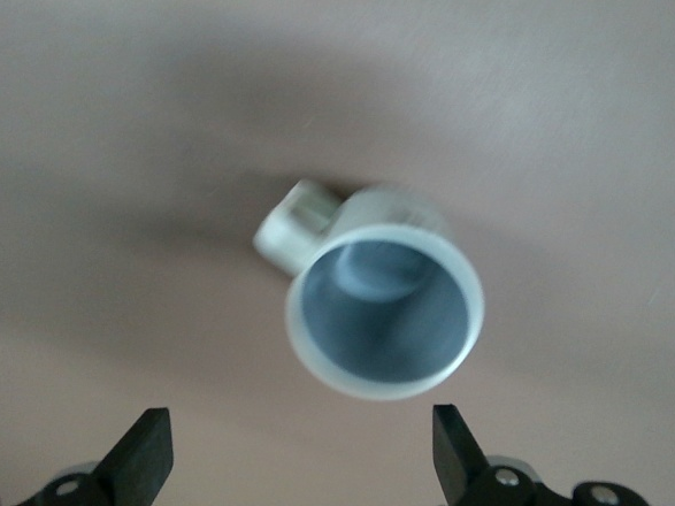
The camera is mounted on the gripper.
- farther one between the cup located at (382, 306) and point (373, 457): point (373, 457)
- farther one between point (101, 181) and point (117, 409): point (117, 409)
- distance camera to point (661, 319) (centimeters): 28.1
